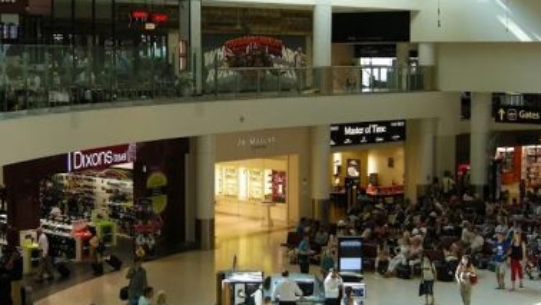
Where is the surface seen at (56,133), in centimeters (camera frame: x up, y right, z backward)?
(33, -384, -1998)

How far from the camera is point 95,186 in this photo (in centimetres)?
3025

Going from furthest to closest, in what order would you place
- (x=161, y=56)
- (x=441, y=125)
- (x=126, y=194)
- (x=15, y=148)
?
(x=441, y=125) > (x=126, y=194) > (x=161, y=56) > (x=15, y=148)

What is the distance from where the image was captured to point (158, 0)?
2815 centimetres

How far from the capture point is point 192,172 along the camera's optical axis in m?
29.3

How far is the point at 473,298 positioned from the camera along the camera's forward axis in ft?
73.4

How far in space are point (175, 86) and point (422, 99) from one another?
1097 centimetres

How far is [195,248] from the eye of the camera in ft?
94.4

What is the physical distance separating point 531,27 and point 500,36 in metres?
1.12

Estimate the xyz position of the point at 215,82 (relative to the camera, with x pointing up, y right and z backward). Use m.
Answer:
(1.68, -1.32, -26.83)

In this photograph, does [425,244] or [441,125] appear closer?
[425,244]

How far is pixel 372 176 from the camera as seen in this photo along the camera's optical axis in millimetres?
37186

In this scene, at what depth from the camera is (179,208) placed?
29258 mm

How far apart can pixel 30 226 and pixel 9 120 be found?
7.31m

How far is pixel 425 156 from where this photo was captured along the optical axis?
116 ft

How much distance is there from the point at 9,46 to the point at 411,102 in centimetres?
1713

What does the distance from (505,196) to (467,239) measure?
10817 mm

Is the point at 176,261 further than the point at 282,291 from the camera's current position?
Yes

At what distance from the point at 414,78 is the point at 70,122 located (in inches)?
618

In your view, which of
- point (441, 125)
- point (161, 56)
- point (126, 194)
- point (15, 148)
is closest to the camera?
point (15, 148)

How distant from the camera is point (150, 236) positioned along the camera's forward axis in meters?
27.5

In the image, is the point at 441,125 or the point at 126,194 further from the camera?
the point at 441,125

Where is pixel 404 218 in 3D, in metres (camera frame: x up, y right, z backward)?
(-1.72, 3.49, -29.11)
